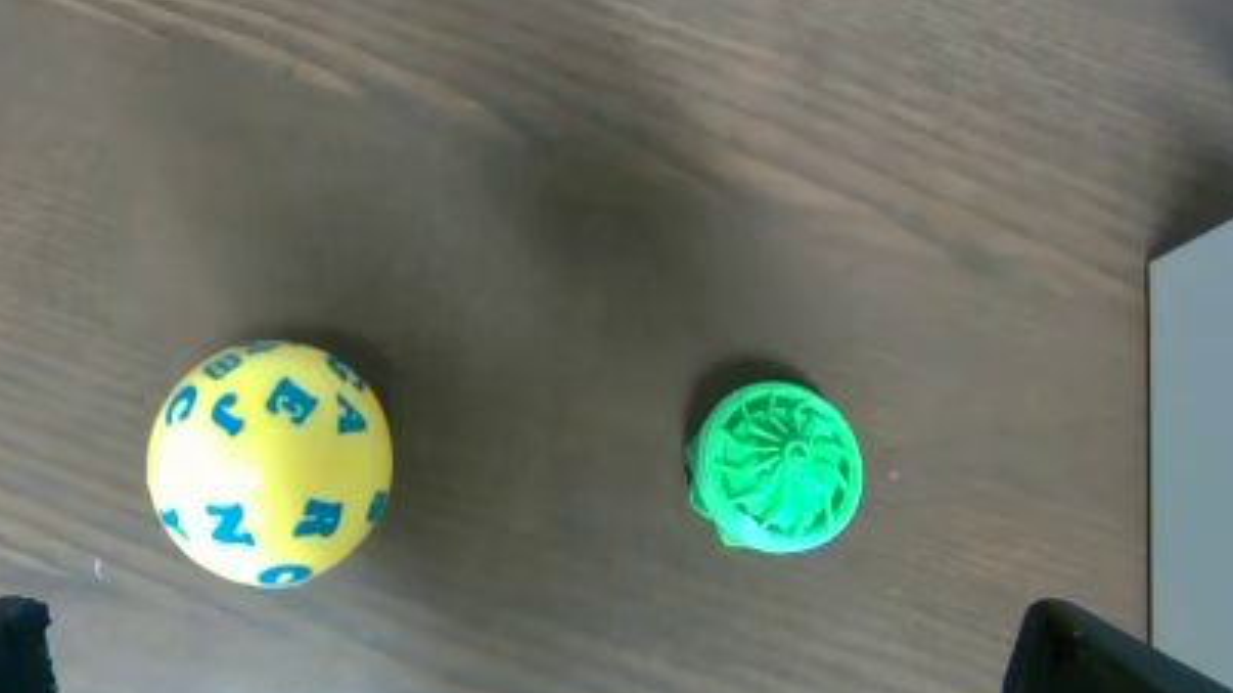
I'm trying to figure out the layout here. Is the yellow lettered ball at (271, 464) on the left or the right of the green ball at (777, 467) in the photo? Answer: left
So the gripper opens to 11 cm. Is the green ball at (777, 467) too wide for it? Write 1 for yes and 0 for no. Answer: 0
